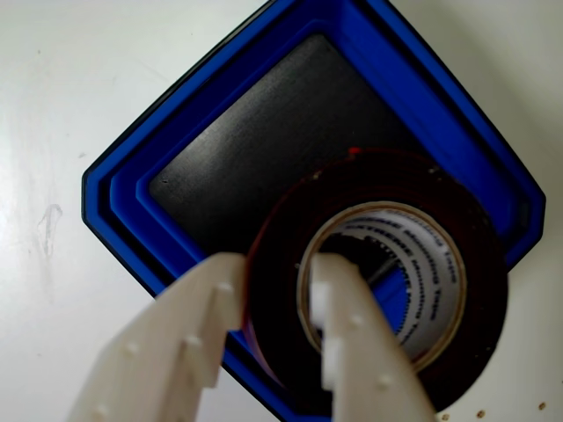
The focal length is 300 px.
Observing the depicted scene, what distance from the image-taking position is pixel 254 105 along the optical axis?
21.3 cm

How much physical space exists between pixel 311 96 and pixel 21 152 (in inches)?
8.39

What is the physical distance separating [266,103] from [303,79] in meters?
0.031

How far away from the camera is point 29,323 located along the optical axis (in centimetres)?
22.2

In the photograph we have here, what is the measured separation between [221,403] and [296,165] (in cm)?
18.5

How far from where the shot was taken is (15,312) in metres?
0.222

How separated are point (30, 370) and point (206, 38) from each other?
0.904 feet

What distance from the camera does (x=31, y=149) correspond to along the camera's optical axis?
0.721ft

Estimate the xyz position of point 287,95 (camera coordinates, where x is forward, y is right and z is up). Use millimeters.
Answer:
(214, 5, 84)

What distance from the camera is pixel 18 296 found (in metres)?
0.222

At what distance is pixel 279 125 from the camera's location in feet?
0.705

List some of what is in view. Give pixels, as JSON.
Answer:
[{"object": "red roll", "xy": [379, 289]}, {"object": "blue box", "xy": [220, 113]}]

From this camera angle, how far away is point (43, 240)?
0.222 m

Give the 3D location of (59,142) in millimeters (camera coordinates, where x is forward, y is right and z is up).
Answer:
(220, -159, 52)

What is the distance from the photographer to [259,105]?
0.701 ft
